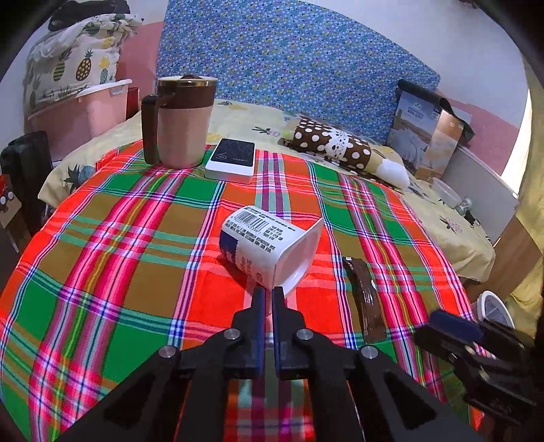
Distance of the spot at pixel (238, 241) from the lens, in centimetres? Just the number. 14.7
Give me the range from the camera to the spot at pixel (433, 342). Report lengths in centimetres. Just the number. 10.3
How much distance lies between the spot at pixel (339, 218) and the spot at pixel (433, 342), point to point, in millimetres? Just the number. 198
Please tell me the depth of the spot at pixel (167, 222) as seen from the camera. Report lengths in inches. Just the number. 7.5
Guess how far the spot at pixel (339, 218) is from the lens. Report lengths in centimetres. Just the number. 27.1
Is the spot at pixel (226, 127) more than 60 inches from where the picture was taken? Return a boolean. false
